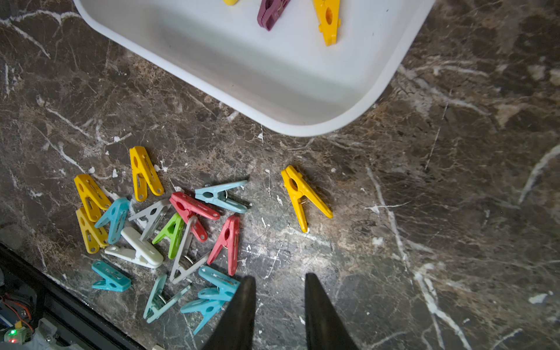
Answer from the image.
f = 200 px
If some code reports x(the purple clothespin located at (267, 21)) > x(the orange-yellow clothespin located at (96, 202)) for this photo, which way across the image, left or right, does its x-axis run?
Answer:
right
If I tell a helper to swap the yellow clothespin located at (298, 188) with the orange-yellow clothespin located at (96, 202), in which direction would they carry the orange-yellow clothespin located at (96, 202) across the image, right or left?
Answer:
right
